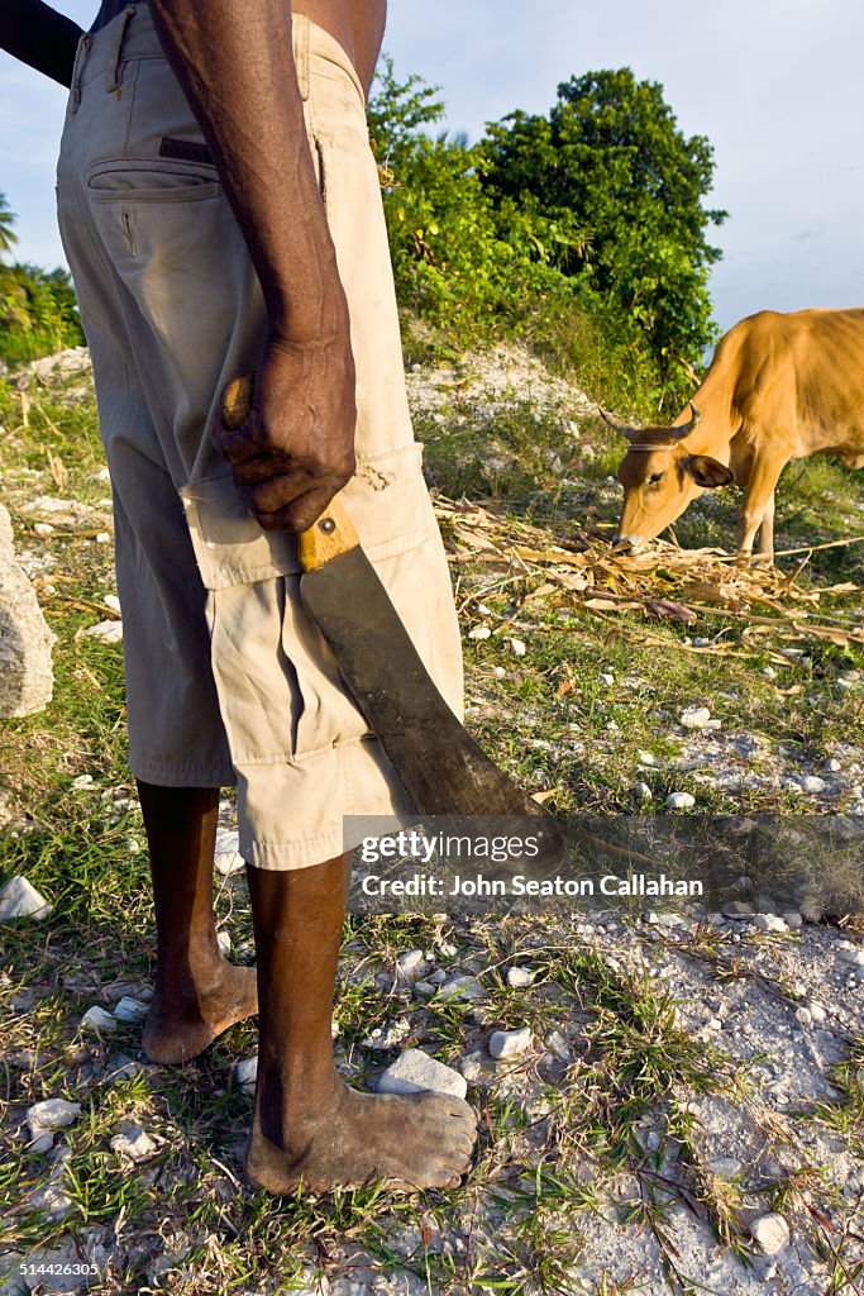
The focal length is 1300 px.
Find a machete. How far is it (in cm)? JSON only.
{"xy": [392, 670], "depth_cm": 118.9}
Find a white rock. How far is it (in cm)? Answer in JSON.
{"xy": [420, 1076], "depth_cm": 141.3}
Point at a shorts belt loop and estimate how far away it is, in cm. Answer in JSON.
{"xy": [301, 52], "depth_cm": 108.7}
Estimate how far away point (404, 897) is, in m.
1.74
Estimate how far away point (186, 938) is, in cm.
142.0
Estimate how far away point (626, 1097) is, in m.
1.38
